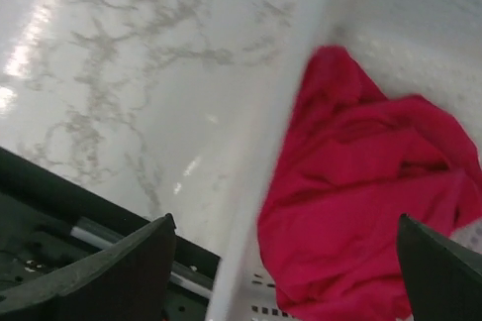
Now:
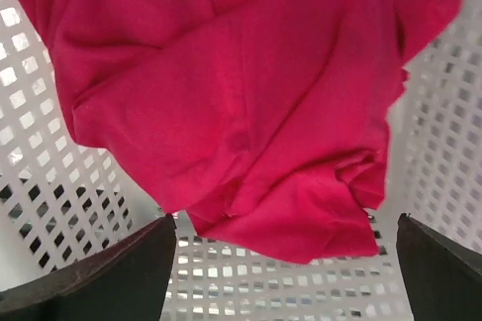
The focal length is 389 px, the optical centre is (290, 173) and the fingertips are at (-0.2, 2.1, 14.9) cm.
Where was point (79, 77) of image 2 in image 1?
[290, 191]
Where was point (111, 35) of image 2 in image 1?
[318, 174]
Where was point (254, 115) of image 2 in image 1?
[373, 239]
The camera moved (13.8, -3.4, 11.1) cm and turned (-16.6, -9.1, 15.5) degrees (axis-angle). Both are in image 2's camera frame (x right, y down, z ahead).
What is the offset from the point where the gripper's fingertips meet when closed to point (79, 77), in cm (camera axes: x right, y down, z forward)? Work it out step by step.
Same point in image 1: (290, 191)
Lens distortion: small
Corrected for the turn = (290, 191) rotated by (16.6, 9.1, -15.5) degrees = (342, 68)
Shift in x = 342 - 79 = 263 px
Pixels from centre = 342 - 290 = 52 px
Depth = (focal length × move right - pixels from centre × move ahead) / shift = (389 × 13.8 - 52 × 11.1) / 263 = (5368.2 - 577.2) / 263 = 4791 / 263 = 18.2 cm
Right of the camera = (x - centre x) × depth / focal length = (79 - 290) × 18.2 / 389 = -9.9 cm
Down from the camera = (y - centre y) × depth / focal length = (77 - 173) × 18.2 / 389 = -4.5 cm
Offset = (right, down, depth) - fingertips = (-9.9, -4.5, 18.2) - (-0.2, 2.1, 14.9) = (-9.7, -6.6, 3.3) cm
Between the fingers? no
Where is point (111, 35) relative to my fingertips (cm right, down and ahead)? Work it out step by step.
Same point in image 1: (318, 174)
Lens distortion: small
Corrected for the turn = (318, 174) rotated by (16.6, 9.1, -15.5) degrees = (367, 41)
Shift in x = 367 - 111 = 256 px
Pixels from centre = 367 - 290 = 77 px
Depth = (focal length × move right - pixels from centre × move ahead) / shift = (389 × 13.8 - 77 × 11.1) / 256 = (5368.2 - 854.7) / 256 = 4513.5 / 256 = 17.6 cm
Right of the camera = (x - centre x) × depth / focal length = (111 - 290) × 17.6 / 389 = -8.1 cm
Down from the camera = (y - centre y) × depth / focal length = (35 - 173) × 17.6 / 389 = -6.2 cm
Offset = (right, down, depth) - fingertips = (-8.1, -6.2, 17.6) - (-0.2, 2.1, 14.9) = (-7.9, -8.3, 2.7) cm
Between the fingers? no
